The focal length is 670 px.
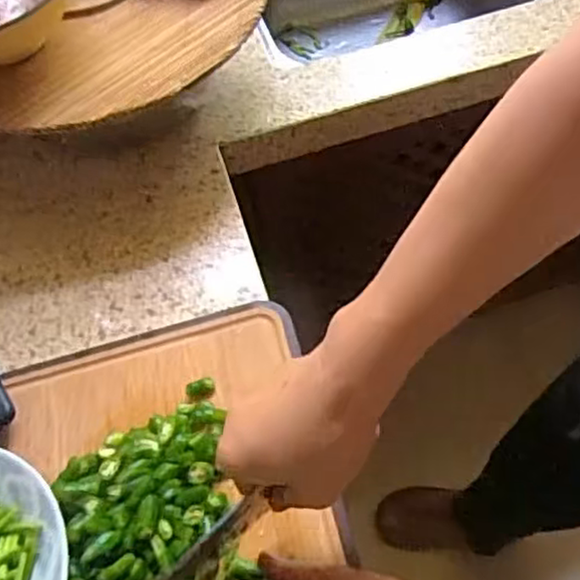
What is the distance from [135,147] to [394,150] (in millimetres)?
335

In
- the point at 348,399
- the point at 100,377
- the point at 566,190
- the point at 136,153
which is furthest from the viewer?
the point at 136,153

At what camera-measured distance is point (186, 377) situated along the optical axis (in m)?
0.556

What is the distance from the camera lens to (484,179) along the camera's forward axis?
1.015ft

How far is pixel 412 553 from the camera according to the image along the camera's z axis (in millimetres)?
1168

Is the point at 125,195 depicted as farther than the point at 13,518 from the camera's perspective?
Yes

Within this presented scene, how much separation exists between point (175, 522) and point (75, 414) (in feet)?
0.410

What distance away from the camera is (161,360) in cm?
56.6

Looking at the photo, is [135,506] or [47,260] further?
[47,260]

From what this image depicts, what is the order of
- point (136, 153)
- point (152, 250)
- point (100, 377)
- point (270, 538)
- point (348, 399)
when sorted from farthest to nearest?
point (136, 153), point (152, 250), point (100, 377), point (270, 538), point (348, 399)

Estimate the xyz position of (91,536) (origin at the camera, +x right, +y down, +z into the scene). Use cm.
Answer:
(-13.1, 16.2, 48.0)

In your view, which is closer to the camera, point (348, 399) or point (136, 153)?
point (348, 399)

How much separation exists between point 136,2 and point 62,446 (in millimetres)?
414

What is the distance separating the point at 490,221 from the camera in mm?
315

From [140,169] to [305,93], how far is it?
197 millimetres

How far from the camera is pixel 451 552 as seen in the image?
1.145 metres

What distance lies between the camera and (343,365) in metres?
0.346

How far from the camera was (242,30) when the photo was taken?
618mm

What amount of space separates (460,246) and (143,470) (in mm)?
301

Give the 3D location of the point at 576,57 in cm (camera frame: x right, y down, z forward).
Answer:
(12.7, -10.3, 28.2)

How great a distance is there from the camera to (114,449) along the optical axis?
0.523 m

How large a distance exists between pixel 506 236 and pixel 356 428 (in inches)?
4.98

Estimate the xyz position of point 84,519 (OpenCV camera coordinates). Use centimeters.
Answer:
(-13.8, 15.4, 48.9)
